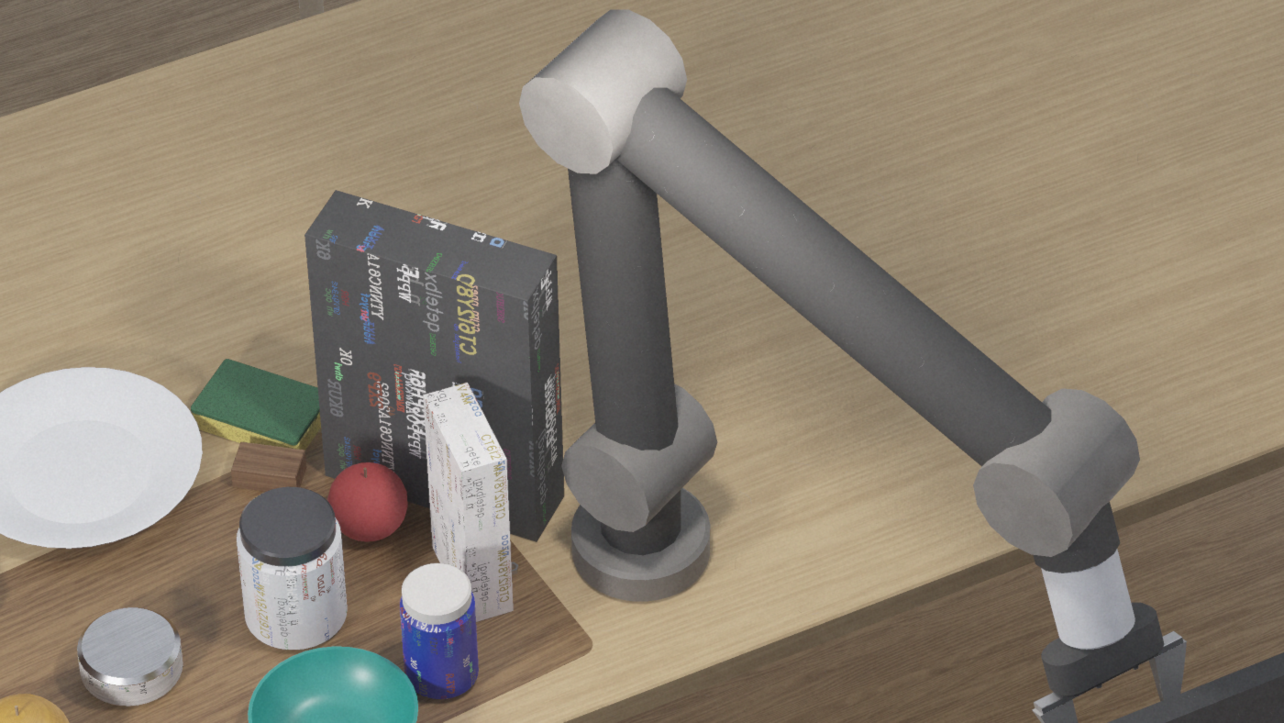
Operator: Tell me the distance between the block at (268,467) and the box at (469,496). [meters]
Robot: 0.27
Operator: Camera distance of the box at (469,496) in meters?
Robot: 3.69
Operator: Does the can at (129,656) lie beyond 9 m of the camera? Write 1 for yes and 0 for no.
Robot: 0
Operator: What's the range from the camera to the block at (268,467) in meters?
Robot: 3.90
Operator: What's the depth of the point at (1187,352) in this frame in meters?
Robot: 4.02
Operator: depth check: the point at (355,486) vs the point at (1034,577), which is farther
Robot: point at (1034,577)
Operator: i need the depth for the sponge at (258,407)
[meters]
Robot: 3.95
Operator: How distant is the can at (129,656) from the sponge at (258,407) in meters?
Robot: 0.30
